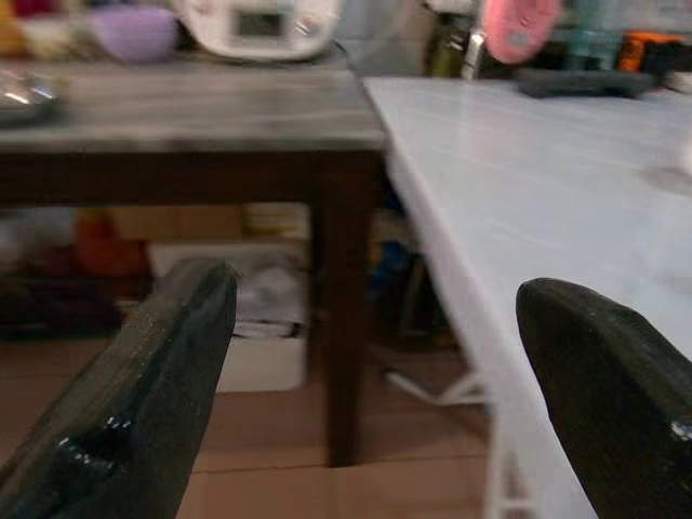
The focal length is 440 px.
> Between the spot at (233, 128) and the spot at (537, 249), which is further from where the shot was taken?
The spot at (233, 128)
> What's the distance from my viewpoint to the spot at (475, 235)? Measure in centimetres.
Roughly 29.4 cm
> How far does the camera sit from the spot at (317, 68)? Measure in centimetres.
Roughly 80.6 cm
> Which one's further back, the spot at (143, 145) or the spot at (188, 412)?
The spot at (143, 145)
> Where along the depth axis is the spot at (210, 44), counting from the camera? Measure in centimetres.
Roughly 79.8 cm
